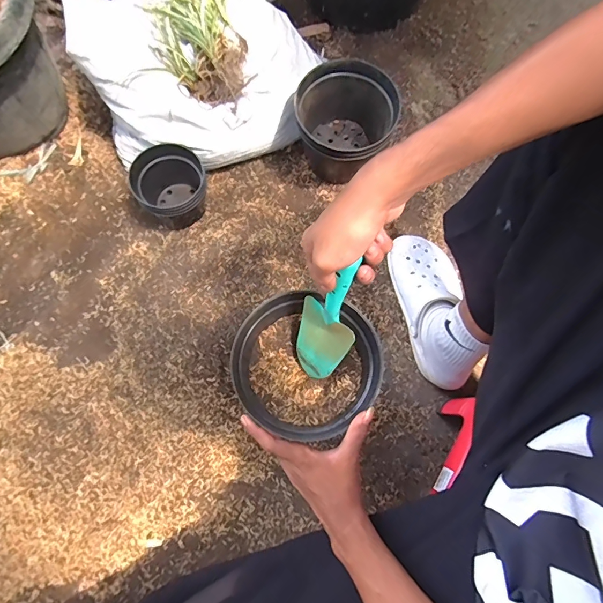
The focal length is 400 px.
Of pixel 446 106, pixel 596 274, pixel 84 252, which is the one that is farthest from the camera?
pixel 446 106

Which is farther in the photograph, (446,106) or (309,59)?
(446,106)

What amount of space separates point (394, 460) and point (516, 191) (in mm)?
471

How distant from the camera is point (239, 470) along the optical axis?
67.2 centimetres

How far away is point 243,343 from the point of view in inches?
19.62

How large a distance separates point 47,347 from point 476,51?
1.056 m

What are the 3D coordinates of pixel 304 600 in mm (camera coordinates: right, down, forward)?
(3, 329, 450)

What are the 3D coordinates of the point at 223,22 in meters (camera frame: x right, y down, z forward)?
(-0.122, -0.435, 0.626)

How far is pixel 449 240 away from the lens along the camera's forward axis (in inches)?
21.97

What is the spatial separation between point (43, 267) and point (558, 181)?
2.647 feet

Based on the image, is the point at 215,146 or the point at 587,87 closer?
the point at 587,87

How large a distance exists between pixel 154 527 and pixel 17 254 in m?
0.549

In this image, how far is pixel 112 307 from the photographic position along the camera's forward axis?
734mm

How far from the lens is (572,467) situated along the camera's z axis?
34.1 cm

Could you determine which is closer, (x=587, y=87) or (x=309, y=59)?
(x=587, y=87)

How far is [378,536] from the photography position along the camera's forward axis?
0.438 m

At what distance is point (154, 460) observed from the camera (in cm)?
67.1

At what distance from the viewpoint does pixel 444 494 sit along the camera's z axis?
1.477 feet

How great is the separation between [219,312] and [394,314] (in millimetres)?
318

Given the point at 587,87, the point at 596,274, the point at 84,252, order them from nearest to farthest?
the point at 587,87 → the point at 596,274 → the point at 84,252

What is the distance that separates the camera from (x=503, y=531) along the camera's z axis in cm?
37.3

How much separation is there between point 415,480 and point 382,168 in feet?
1.844

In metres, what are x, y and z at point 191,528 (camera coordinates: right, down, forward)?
(-0.178, 0.366, 0.655)
